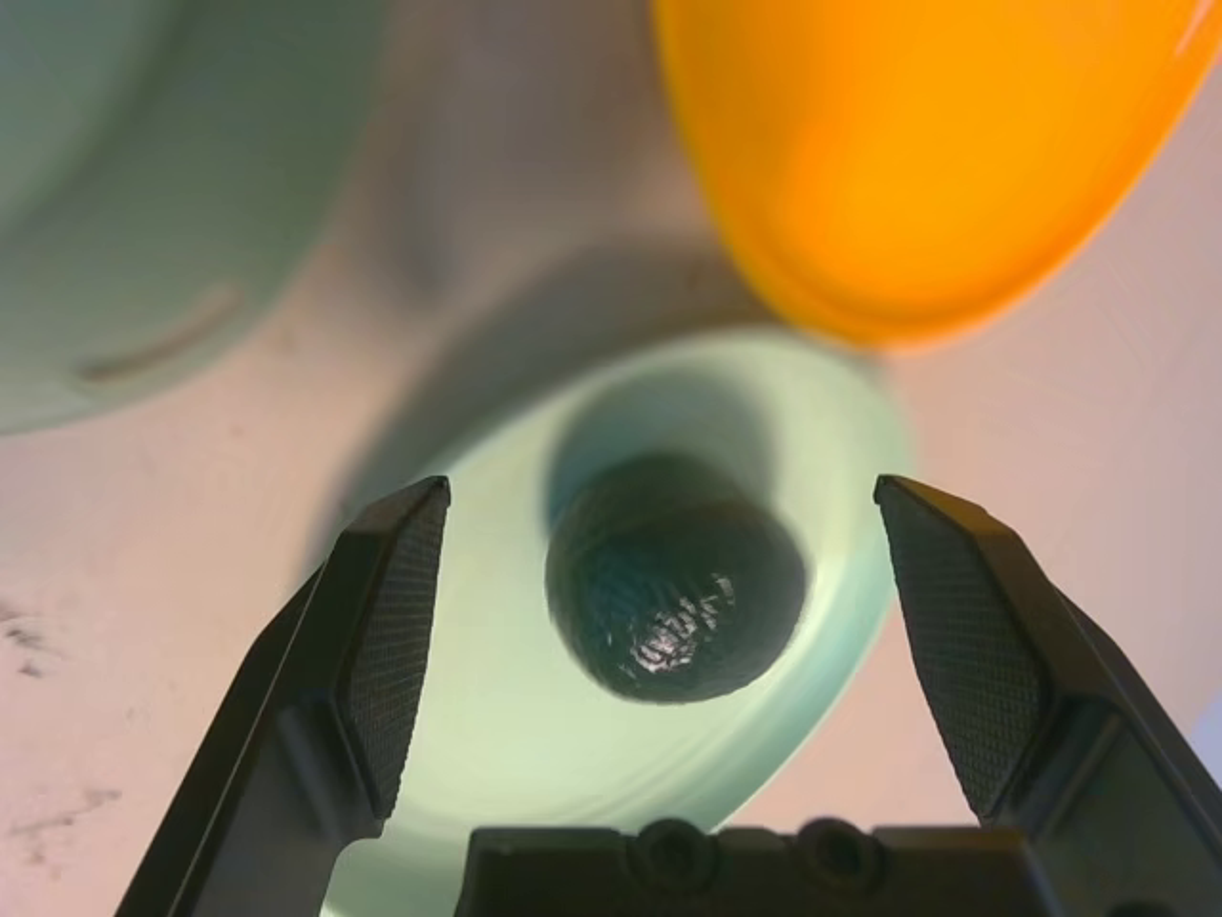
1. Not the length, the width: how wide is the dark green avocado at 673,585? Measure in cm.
6.2 centimetres
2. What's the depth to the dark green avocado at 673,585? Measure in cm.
16.6 centimetres
